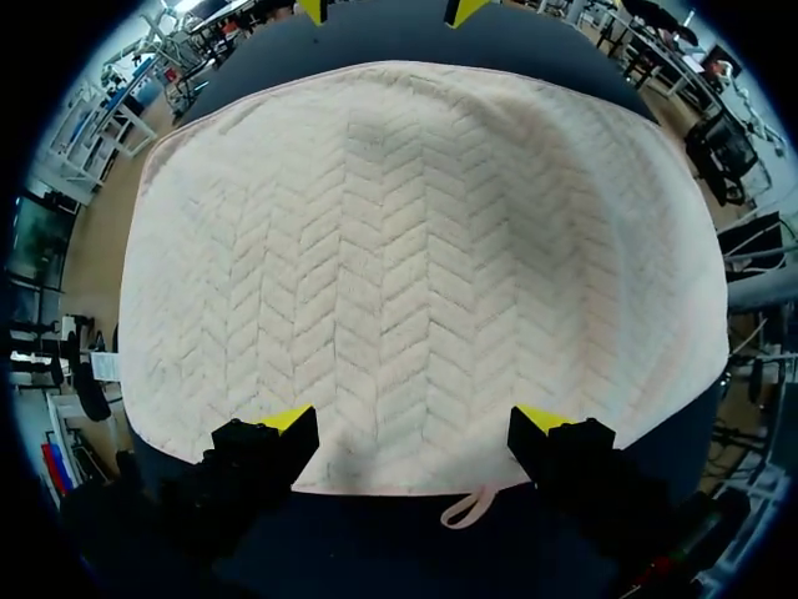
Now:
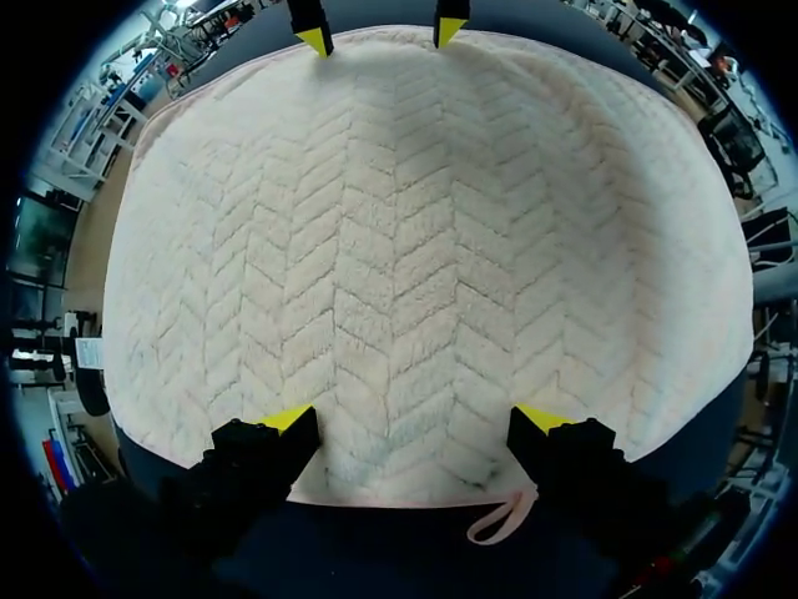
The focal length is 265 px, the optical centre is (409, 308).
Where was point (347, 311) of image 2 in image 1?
[345, 340]
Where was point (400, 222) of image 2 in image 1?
[386, 272]
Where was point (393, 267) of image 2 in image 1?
[380, 308]
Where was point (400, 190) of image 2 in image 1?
[386, 243]
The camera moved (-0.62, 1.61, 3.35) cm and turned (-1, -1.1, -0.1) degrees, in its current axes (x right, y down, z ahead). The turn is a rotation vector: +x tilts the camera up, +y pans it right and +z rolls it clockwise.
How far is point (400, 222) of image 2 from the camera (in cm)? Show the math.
Match in image 1: (386, 272)
Lens distortion: small
With the camera's turn undone = (386, 272) rotated by (1, 1.1, 0.1) degrees = (391, 267)
Disparity in y = 267 − 222 = 45 px
Pixels from centre = 267 − 308 = -41 px
Depth = (focal length × move down − pixels from centre × move ahead) ÷ disparity = (265 × 1.61 − (-41) × 3.35) ÷ 45 = (426.65 − (-137.35)) ÷ 45 = 564 ÷ 45 = 12.5 cm
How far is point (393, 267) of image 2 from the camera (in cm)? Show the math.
Match in image 1: (380, 308)
Lens distortion: small
With the camera's turn undone = (380, 308) rotated by (1, 1.1, 0.1) degrees = (385, 303)
Disparity in y = 303 − 267 = 36 px
Pixels from centre = 303 − 308 = -5 px
Depth = (focal length × move down − pixels from centre × move ahead) ÷ disparity = (265 × 1.61 − (-5) × 3.35) ÷ 36 = (426.65 − (-16.75)) ÷ 36 = 443.4 ÷ 36 = 12.3 cm
